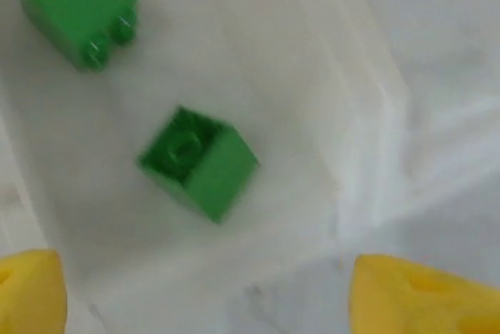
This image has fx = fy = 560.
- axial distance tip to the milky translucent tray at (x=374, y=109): 90 mm
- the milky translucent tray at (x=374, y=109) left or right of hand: Right
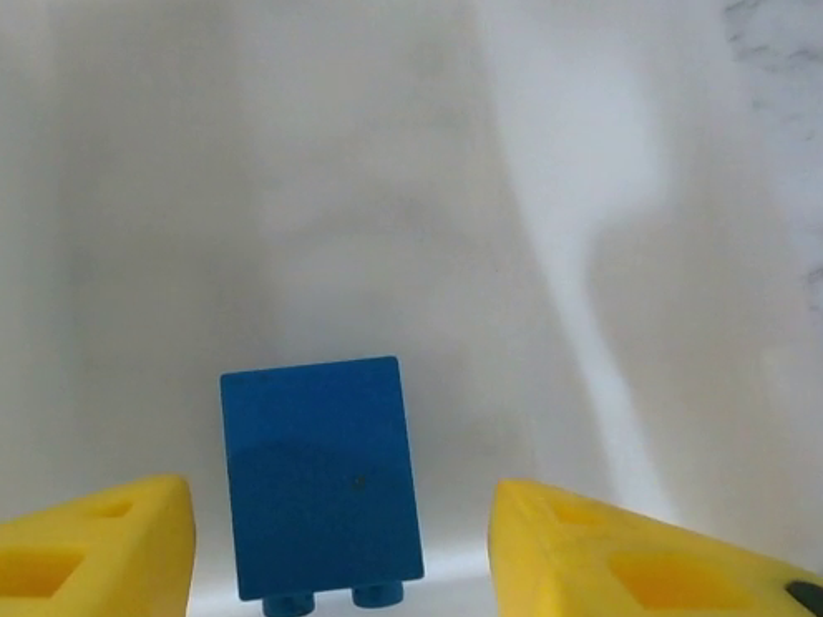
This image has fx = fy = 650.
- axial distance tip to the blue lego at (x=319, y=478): 15 mm
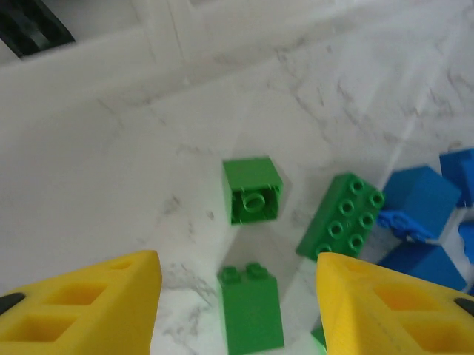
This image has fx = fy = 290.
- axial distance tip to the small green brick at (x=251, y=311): 33 mm
